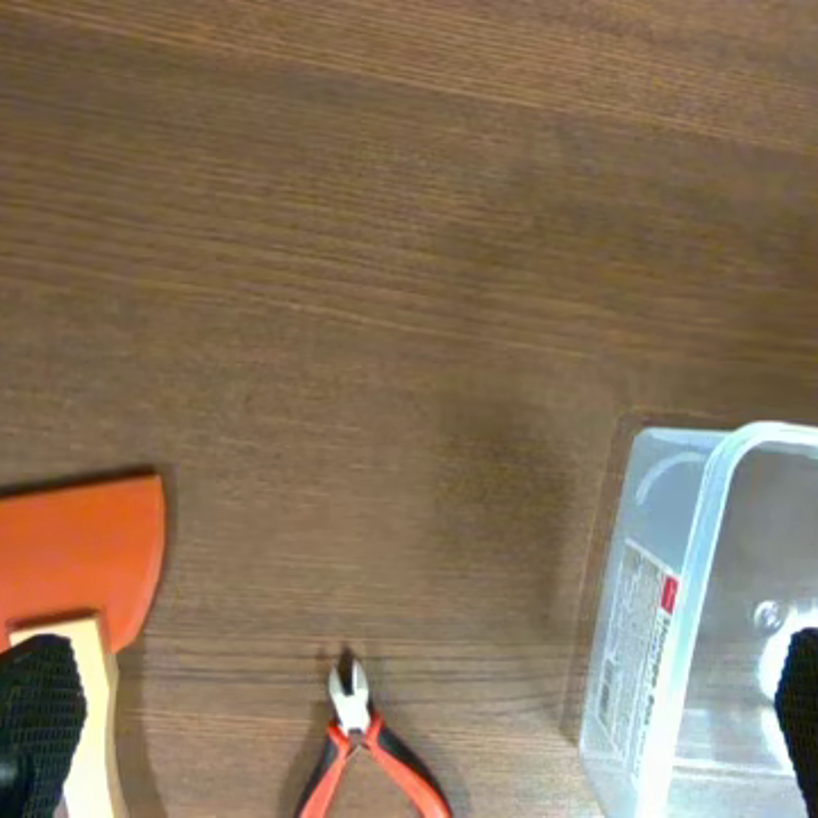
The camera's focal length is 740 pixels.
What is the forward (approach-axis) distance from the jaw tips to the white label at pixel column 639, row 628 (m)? 0.144 meters.
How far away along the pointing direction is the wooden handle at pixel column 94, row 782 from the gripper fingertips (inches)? 5.3 inches.
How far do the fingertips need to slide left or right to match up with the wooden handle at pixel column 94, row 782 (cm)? 14.2 centimeters to the left.
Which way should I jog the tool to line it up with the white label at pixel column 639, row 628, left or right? Right.
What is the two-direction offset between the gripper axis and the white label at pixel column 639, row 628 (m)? 0.078 meters to the right and 0.125 meters down.
